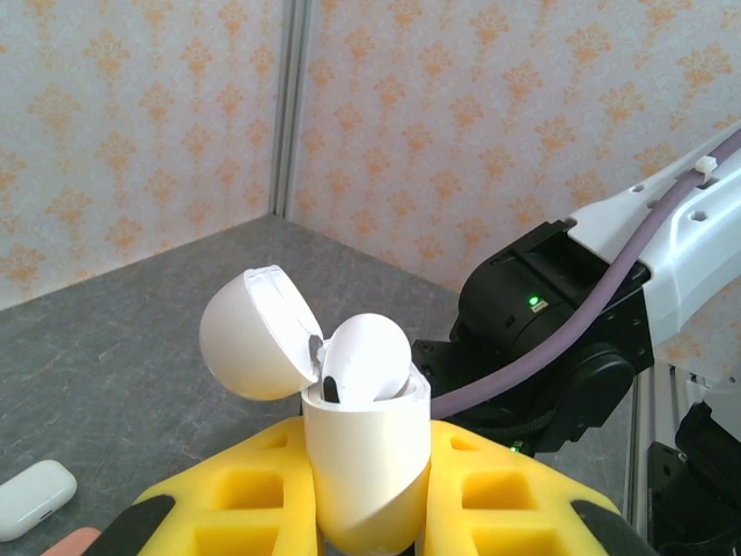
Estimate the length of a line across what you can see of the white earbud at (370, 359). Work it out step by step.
Actual size: about 1.5 cm
Endpoints: (322, 359), (410, 359)
Size in the image = 410 - 322 = 88 px
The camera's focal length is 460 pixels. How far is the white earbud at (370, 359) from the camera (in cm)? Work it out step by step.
Distance = focal length * actual size / size in the image = 460 * 1.5 / 88 = 7.8 cm
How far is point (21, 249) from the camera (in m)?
0.564
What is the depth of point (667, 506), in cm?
44.4
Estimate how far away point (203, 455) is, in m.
0.422
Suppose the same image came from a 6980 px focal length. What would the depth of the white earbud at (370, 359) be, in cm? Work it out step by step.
Distance = focal length * actual size / size in the image = 6980 * 1.5 / 88 = 119.0 cm
